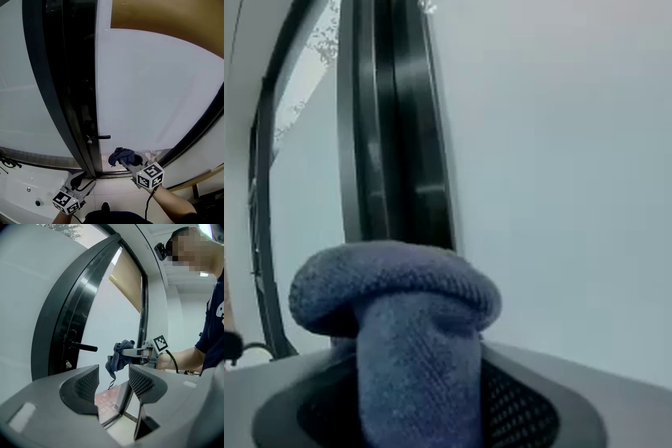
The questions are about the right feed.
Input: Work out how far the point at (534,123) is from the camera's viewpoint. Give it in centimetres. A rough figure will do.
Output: Approximately 22 cm.
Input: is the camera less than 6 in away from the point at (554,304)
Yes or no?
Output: no
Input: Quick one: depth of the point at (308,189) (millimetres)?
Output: It's 756 mm away.
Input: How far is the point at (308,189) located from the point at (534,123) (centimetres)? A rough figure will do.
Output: Close to 78 cm.
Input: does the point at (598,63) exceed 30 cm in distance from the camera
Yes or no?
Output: no
